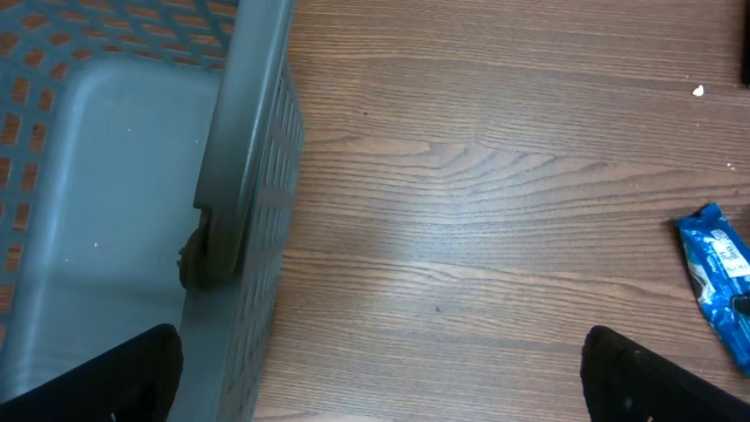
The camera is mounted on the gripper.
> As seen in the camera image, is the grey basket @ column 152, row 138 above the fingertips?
Yes.
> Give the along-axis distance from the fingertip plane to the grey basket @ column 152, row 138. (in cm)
Around 30.9 cm.
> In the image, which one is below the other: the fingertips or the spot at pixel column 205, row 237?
The fingertips.
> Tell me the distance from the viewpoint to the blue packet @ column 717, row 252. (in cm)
Around 37.7 cm.
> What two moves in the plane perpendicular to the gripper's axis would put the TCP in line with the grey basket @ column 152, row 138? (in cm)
23.0 cm left, then 3.1 cm down.
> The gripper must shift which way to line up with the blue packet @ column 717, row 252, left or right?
Right.
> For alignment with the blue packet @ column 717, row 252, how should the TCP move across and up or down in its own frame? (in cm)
34.1 cm right, then 13.0 cm down.
